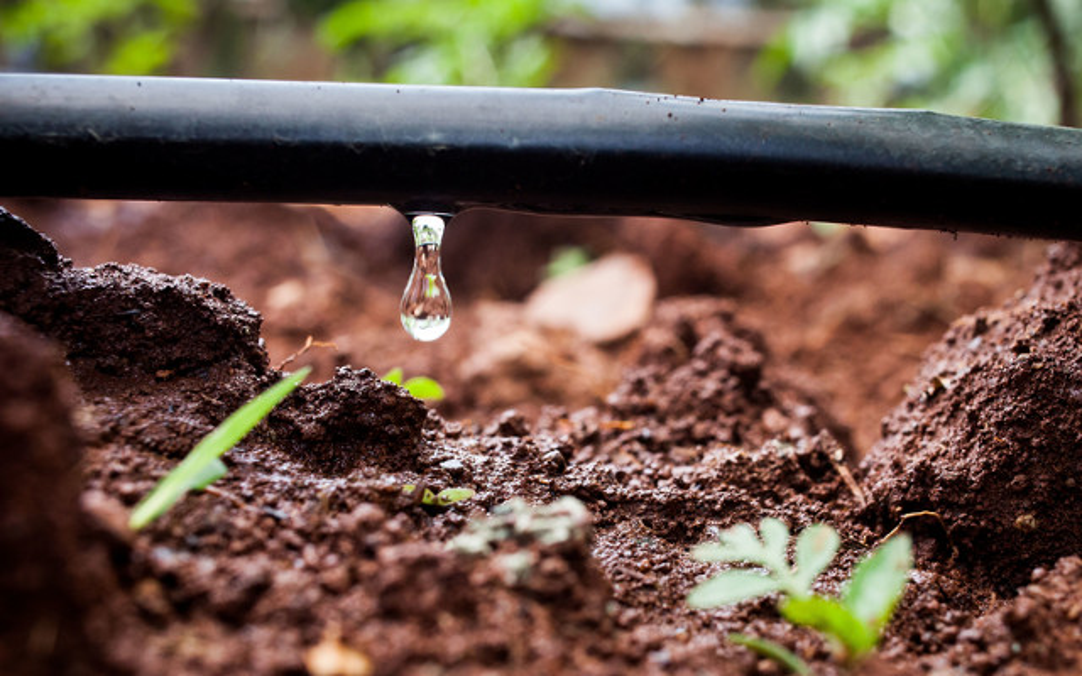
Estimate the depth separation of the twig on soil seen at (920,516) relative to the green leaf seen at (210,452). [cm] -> 3.3
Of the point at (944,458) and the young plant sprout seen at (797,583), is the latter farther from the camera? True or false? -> false
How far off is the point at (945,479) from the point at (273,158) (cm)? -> 9.7
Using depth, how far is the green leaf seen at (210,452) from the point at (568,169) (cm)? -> 5.5
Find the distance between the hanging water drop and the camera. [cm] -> 15.8
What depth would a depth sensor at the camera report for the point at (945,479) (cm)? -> 15.0
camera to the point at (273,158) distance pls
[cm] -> 13.8
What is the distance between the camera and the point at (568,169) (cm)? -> 14.0
